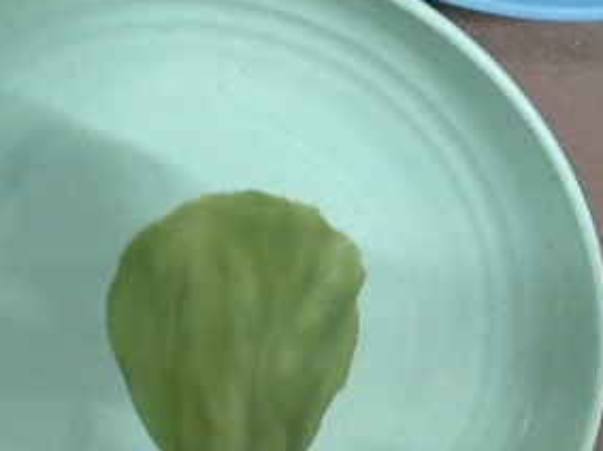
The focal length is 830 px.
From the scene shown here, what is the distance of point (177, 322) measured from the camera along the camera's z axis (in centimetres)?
13.0

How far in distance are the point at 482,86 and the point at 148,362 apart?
91 millimetres

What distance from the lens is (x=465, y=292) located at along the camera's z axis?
7.72 inches

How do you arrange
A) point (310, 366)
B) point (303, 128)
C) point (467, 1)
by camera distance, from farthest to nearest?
point (303, 128) > point (467, 1) > point (310, 366)

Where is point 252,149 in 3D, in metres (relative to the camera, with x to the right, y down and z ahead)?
(-0.011, -0.017, 0.189)

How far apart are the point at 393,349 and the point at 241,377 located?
8.2cm

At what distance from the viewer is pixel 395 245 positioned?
19.5 centimetres

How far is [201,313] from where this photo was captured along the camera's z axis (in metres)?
0.13

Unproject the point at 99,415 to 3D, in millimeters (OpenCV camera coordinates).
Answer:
(-50, 47, 204)

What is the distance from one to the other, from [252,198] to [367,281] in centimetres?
6.7

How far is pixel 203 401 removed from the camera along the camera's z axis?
12.6cm

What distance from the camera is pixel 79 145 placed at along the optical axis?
18.6 cm

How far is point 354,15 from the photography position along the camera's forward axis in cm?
16.9

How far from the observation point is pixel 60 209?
191 mm

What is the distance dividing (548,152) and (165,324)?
9.0 cm

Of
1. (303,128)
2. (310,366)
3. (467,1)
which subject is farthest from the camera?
(303,128)

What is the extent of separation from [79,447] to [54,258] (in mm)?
49

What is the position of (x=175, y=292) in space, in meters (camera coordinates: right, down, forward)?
(-0.020, 0.011, 0.131)

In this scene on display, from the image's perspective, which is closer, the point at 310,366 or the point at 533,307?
the point at 310,366

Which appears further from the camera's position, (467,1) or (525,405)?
(525,405)

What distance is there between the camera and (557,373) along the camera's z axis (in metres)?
0.19
